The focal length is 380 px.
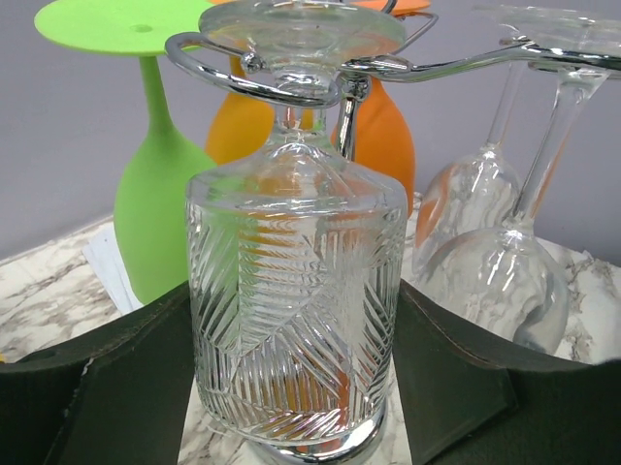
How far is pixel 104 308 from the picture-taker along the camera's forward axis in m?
0.465

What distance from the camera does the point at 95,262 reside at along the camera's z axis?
531 mm

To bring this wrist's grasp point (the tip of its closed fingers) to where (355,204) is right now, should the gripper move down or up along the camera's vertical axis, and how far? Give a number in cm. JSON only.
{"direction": "up", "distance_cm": 2.7}

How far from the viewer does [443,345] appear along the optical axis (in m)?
0.084

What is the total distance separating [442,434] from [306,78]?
0.297ft

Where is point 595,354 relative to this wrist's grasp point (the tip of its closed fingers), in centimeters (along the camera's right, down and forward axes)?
(34.5, 12.2, 30.3)

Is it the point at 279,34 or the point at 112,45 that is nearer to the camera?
the point at 279,34

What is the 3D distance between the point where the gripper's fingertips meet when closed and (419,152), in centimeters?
67.9

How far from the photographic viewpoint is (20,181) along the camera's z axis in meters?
0.514

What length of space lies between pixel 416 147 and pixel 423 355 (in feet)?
2.348

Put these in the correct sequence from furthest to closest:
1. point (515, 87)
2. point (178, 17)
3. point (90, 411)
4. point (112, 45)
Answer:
point (515, 87)
point (178, 17)
point (112, 45)
point (90, 411)

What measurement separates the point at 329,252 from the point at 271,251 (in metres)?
0.014

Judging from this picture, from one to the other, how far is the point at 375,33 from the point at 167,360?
10.3 cm

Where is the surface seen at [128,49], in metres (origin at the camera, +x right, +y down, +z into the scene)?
(-0.068, -0.069, 0.138)

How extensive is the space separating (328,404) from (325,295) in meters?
0.032

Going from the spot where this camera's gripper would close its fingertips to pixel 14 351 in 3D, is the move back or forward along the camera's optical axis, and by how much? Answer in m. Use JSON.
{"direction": "forward", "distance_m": 0.261}

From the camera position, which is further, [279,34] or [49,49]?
[49,49]

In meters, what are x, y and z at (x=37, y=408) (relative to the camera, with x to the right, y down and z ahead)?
(-0.042, 0.026, 0.057)

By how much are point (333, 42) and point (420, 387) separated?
0.092 m

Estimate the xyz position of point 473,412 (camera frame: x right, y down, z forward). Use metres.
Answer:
(0.029, 0.032, 0.070)

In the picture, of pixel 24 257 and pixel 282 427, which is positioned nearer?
pixel 282 427

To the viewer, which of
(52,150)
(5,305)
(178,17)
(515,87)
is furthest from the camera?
(515,87)

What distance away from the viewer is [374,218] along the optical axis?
97 mm

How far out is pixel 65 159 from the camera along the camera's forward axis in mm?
549

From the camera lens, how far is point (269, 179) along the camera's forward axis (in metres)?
0.096

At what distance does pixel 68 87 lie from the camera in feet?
1.687

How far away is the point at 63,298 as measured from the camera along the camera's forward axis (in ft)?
1.556
